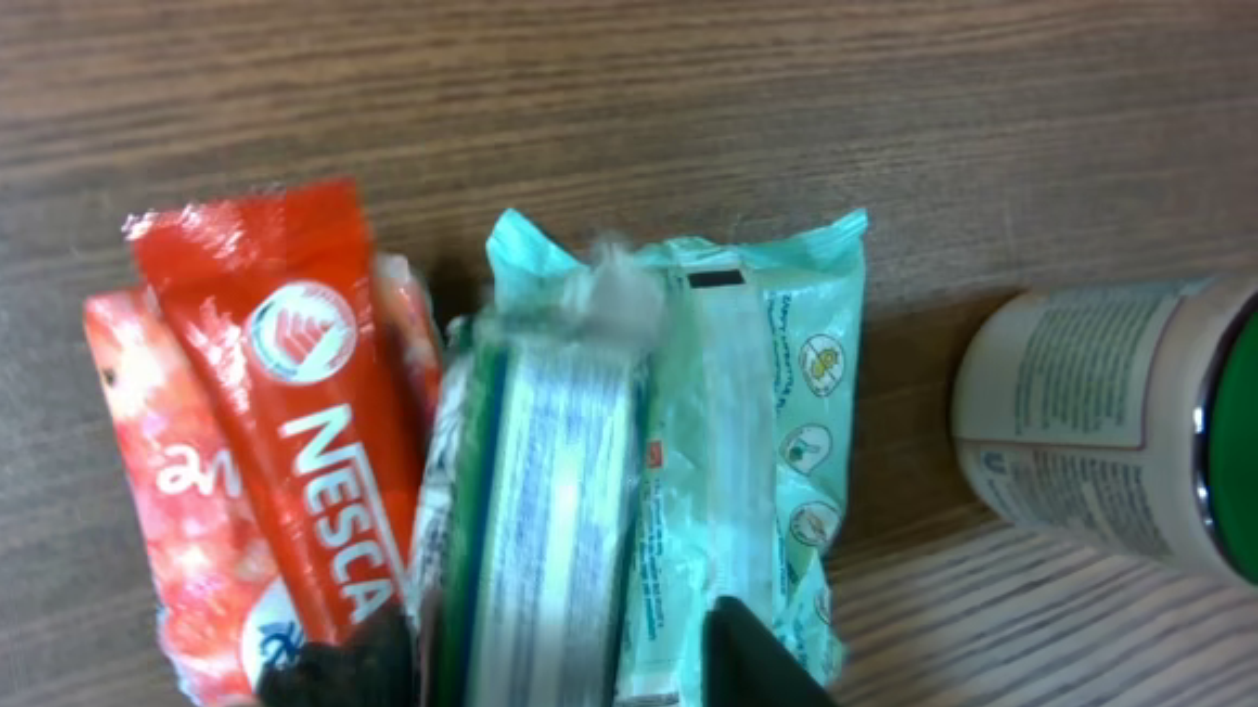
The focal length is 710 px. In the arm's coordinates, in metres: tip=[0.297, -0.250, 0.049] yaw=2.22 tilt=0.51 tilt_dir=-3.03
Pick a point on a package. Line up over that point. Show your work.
Package: pixel (252, 261)
Where the gripper would land: (558, 641)
Gap right in the picture ≈ -0.041 m
Gap up in the picture ≈ 0.052 m
Picture right, in the arm's axes = (cos(yaw), sin(yaw)) = (cos(2.22), sin(2.22)) = (-0.605, 0.797)
Picture up, in the arm's axes = (-sin(yaw), cos(yaw)) = (-0.797, -0.605)
Move = gap right × picture right + gap up × picture up = -0.041 × (-0.605, 0.797) + 0.052 × (-0.797, -0.605) = (-0.017, -0.064) m
New position = tip + move = (0.297, -0.250) + (-0.017, -0.064) = (0.280, -0.314) m
Distance to move = √((-0.017)² + (-0.064)²) = 0.066 m
Lined up already (within 0.02 m)? 0.066 ≥ 0.02, so no
